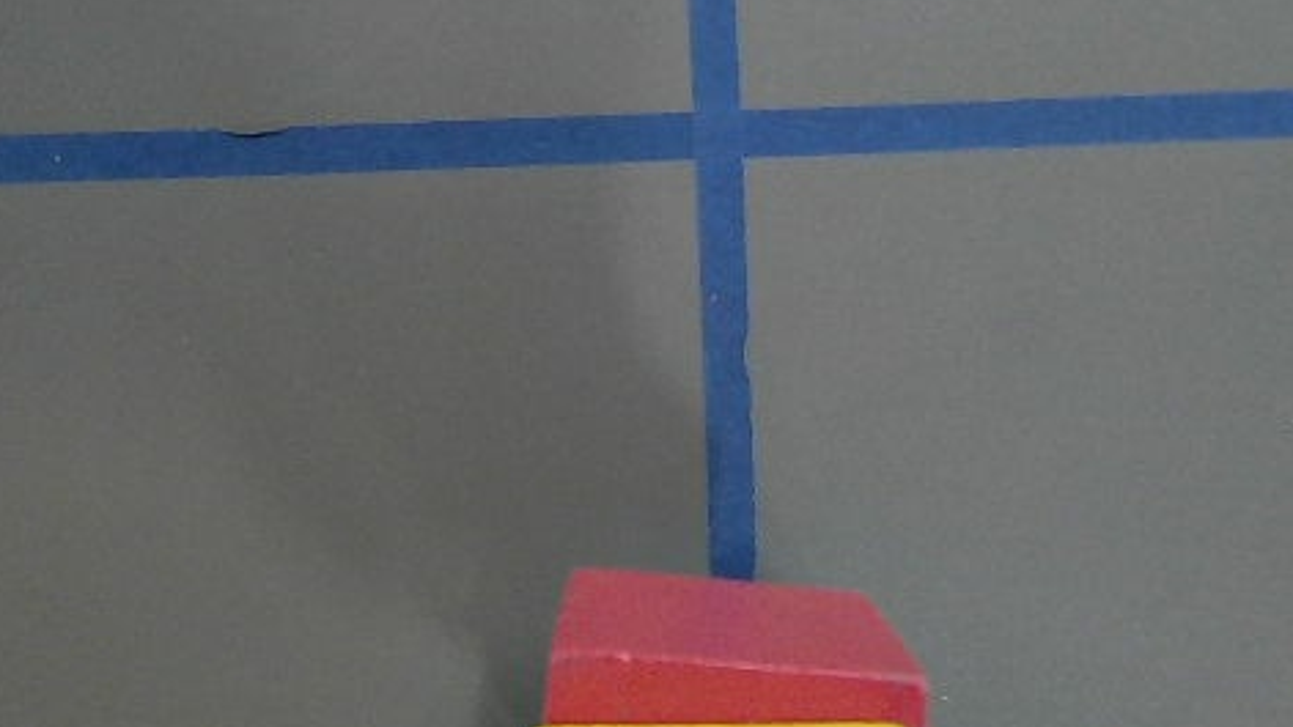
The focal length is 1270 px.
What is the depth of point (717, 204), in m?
0.265
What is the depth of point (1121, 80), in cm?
26.6
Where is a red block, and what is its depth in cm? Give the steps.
Location: (654, 648)
Endpoints: (552, 645), (914, 659)
Size in the image = sqrt((914 - 552)**2 + (659 - 645)**2) = 362 px
True size ~ 5.5 cm
Depth = focal length * true size / size in the image = 1270 * 5.5 / 362 = 19.3 cm
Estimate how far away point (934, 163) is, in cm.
26.5
